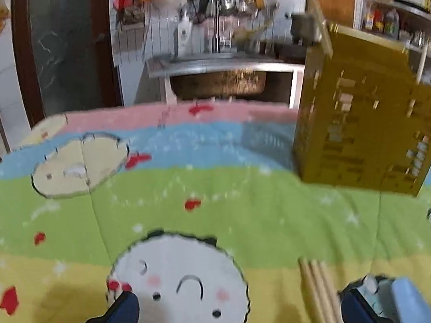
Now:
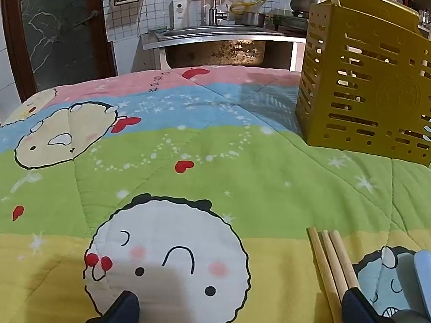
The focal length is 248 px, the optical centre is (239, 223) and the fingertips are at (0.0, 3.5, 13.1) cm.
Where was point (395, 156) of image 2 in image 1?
[384, 189]
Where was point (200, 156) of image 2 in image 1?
[207, 195]
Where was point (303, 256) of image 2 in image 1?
[293, 284]
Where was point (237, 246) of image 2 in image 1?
[238, 276]
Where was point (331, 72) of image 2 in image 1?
[323, 119]
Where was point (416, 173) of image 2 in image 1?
[402, 206]
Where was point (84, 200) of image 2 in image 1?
[103, 232]
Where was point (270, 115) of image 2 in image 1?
[269, 154]
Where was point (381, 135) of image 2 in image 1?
[370, 172]
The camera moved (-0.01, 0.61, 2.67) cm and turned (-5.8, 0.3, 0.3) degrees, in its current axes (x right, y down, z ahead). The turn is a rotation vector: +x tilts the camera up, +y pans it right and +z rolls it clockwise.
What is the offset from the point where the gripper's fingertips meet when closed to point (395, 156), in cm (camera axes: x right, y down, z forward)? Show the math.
Same point in image 1: (384, 189)
Lens distortion: too large to triangulate
Estimated depth ≈ 20.7 cm
Right of the camera ≈ 15.8 cm
Down from the camera ≈ -6.8 cm
From the fingertips = (right, down, depth) - fingertips = (15.8, -6.8, 20.7) - (0.0, 3.5, 13.1) = (15.8, -10.3, 7.6) cm
Would the fingertips close on that exact spot? no
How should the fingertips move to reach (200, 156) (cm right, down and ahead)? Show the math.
Same point in image 1: (207, 195)
Lens distortion: too large to triangulate
Estimated depth ≈ 18.4 cm
Right of the camera ≈ -2.9 cm
Down from the camera ≈ -5.2 cm
From the fingertips = (right, down, depth) - fingertips = (-2.9, -5.2, 18.4) - (0.0, 3.5, 13.1) = (-2.9, -8.7, 5.3) cm
Would the fingertips close on that exact spot? no
